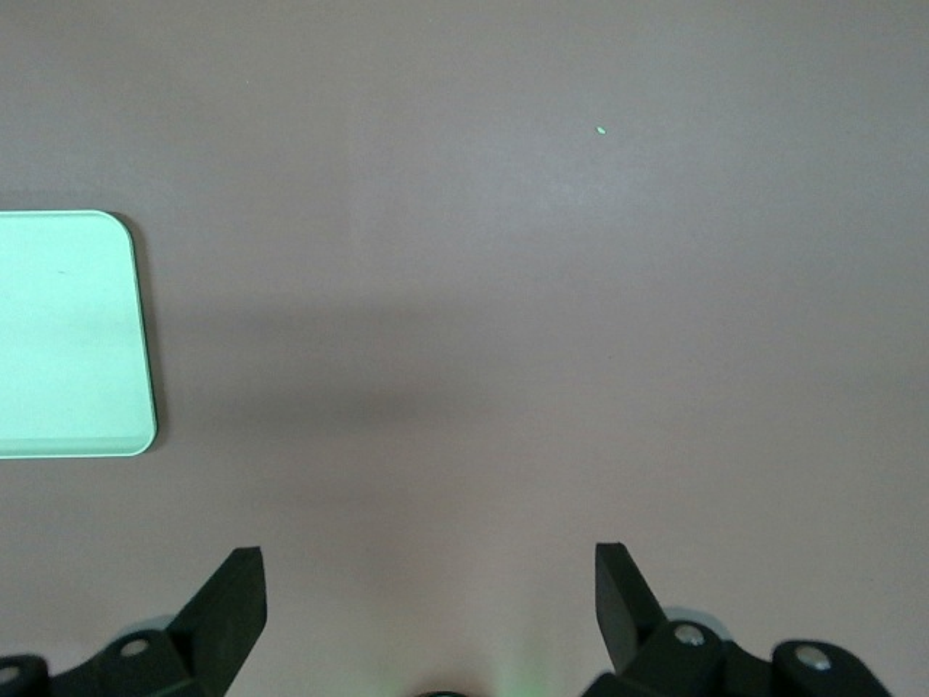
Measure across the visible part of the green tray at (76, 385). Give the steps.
Real span ≈ 27.1 cm
Edges: (74, 211), (78, 456)
Apparent span = √((78 - 74)² + (456 - 211)²) = 245 px
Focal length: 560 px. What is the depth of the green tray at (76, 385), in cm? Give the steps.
Depth = focal length · real span / apparent span = 560 · 27.1 / 245 = 61.9 cm
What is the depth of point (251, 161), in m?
0.563
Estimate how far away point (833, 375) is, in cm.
61.0
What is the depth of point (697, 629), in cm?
10.4
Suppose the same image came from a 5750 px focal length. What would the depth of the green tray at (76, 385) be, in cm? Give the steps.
Depth = focal length · real span / apparent span = 5750 · 27.1 / 245 = 636.0 cm
